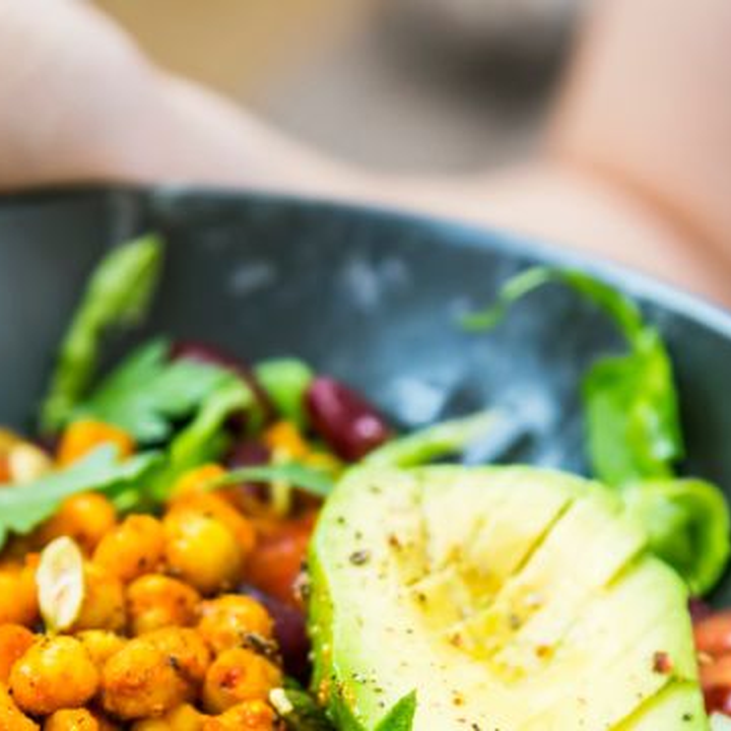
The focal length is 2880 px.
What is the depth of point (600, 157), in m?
0.60
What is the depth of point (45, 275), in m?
0.47
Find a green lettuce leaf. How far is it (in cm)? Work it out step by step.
Position in the image: (614, 382)
Edges: (543, 267), (671, 476)
Span in pixels = √((671 - 543)² + (476 - 267)²) = 245 px
True span ≈ 3.7 cm
Distance = focal length × true span / span in pixels = 2880 × 3.7 / 245 = 43.5 cm
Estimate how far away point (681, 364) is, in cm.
43.7
